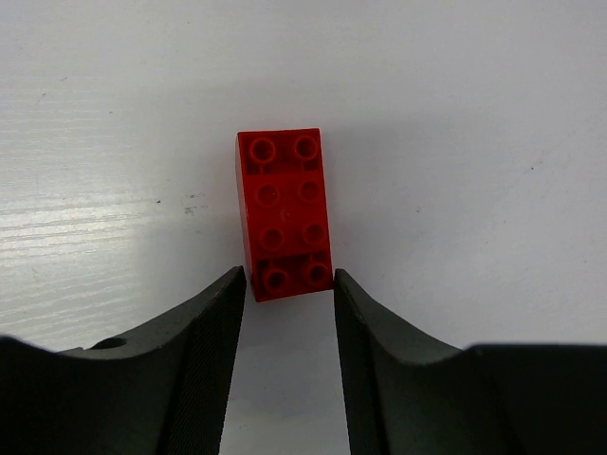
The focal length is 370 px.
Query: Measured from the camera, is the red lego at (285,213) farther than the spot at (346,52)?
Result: No.
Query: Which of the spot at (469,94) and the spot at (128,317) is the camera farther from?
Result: Looks like the spot at (469,94).
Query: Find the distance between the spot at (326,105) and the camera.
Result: About 159 mm from the camera.
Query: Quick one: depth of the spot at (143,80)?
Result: It's 139 mm away.
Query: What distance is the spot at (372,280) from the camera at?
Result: Around 170 mm.
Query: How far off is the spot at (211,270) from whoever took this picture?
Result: Approximately 150 mm.
